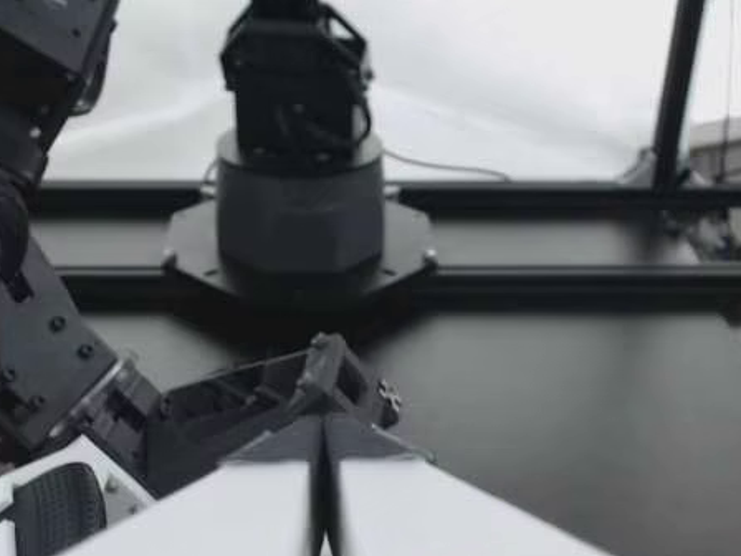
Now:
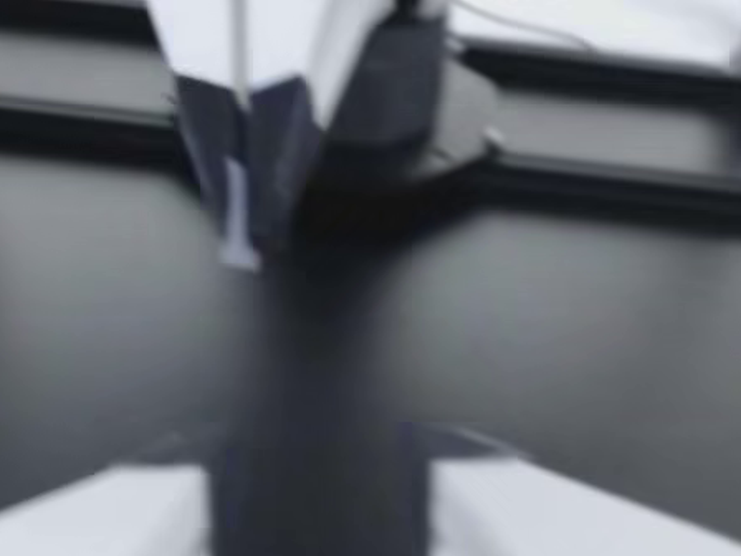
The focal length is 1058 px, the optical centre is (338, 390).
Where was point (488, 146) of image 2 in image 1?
[426, 261]
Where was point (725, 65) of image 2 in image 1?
[621, 179]
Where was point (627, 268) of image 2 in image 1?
[556, 345]
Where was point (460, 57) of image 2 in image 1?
[395, 196]
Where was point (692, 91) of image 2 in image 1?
[597, 204]
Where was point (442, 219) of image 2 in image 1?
[397, 325]
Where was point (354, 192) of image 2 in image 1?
[322, 311]
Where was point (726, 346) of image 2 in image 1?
[645, 395]
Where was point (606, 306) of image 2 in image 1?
[541, 376]
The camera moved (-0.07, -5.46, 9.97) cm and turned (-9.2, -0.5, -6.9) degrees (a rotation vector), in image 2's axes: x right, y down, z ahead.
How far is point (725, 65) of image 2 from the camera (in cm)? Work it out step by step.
In image 1: (621, 179)
Lens distortion: small
Without the rotation = (621, 179) rotated by (9.2, 0.5, 6.9) degrees = (679, 33)
Shift in x = 679 - 725 = -46 px
Pixels from centre = 679 - 338 = 341 px
Depth = (focal length * move right - pixels from centre * move ahead) / shift = (1058 * (-0.07) - 341 * 9.97) / (-46) = (-74.06 - 3399.77) / (-46) = -3473.83 / (-46) = 75.5 cm
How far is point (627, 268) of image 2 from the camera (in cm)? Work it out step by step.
In image 1: (556, 345)
Lens distortion: small
Without the rotation = (556, 345) rotated by (9.2, 0.5, 6.9) degrees = (584, 200)
Shift in y = 200 - 268 = -68 px
Pixels from centre = 200 - 390 = -190 px
Depth = (focal length * move down - pixels from centre * move ahead) / shift = (1058 * (-5.46) - (-190) * 9.97) / (-68) = (-5776.68 - (-1894.3)) / (-68) = -3882.38 / (-68) = 57.1 cm
